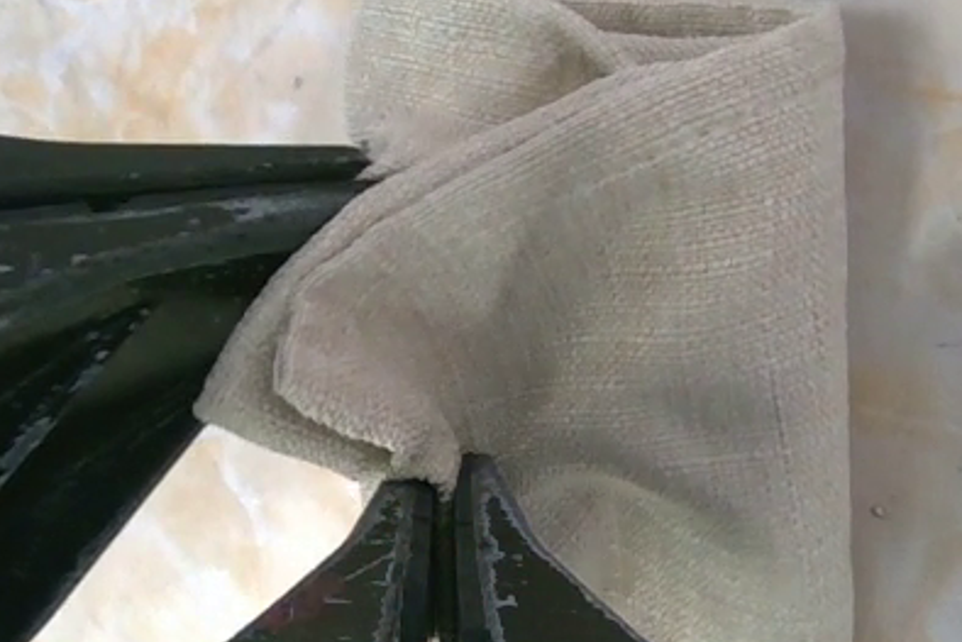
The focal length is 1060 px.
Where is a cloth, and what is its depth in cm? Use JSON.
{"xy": [560, 308], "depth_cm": 13.7}
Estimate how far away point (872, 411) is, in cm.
14.8
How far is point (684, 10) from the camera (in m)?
0.15
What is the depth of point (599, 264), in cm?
13.4
